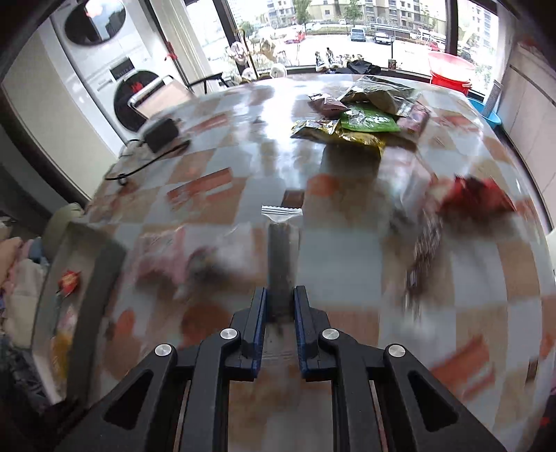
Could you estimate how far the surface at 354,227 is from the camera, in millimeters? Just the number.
169
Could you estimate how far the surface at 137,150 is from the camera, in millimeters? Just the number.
363
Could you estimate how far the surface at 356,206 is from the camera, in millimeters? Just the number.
178
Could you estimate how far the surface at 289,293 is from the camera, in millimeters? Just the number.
117
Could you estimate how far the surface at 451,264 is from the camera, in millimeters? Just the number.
132
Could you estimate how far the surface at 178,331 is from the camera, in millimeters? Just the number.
155
